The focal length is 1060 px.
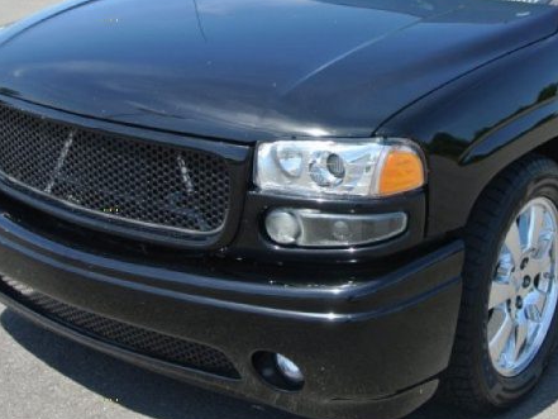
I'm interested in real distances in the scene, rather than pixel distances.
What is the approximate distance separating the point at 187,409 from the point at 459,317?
102cm

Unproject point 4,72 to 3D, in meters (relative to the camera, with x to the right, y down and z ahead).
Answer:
(-0.89, -0.44, 3.48)

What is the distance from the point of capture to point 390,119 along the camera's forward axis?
9.46ft

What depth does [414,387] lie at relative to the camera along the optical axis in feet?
10.0

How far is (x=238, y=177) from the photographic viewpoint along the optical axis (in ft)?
9.50

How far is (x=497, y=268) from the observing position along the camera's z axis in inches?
131

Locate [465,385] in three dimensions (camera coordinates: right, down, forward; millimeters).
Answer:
(580, 548, 3302)

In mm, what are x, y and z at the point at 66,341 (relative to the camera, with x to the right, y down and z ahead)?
(-787, 486, 4041)

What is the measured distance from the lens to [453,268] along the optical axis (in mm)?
2997

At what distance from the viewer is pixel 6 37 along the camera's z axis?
3.77 meters

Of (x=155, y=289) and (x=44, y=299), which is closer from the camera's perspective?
(x=155, y=289)

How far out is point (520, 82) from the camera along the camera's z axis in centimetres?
328

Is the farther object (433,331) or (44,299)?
(44,299)

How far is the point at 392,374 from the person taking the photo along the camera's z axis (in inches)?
116

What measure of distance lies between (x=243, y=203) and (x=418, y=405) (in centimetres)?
81

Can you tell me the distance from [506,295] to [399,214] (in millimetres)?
742

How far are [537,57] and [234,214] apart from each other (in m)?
1.19

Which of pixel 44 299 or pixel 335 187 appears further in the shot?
pixel 44 299

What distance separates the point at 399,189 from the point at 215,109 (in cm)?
56

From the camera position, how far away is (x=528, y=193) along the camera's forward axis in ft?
10.9

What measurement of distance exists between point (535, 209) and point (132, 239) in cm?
133
